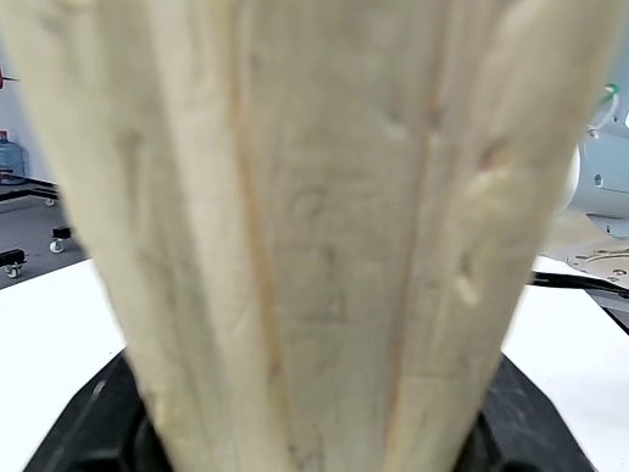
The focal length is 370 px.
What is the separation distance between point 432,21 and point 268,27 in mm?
21

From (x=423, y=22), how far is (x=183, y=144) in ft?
0.119

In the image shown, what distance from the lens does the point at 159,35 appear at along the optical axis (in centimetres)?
4.8

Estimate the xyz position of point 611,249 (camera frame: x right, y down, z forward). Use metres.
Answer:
(0.162, 0.007, 0.199)

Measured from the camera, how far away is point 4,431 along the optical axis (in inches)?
8.55

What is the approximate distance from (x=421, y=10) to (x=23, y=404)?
309mm

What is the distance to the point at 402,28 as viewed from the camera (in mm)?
49

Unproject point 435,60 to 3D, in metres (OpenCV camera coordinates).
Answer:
(0.016, -0.023, 0.050)

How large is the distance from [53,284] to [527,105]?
1.464 feet

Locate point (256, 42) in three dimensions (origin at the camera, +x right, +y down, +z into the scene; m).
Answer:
(-0.007, -0.025, 0.050)

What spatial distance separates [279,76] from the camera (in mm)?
47

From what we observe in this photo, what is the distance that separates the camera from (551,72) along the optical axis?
0.050 m

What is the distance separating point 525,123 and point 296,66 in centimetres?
3.2

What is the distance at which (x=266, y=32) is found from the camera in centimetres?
5.0

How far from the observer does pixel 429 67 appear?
0.049 meters

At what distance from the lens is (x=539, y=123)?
5.2cm

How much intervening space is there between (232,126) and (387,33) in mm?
24

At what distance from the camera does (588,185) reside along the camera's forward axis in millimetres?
168
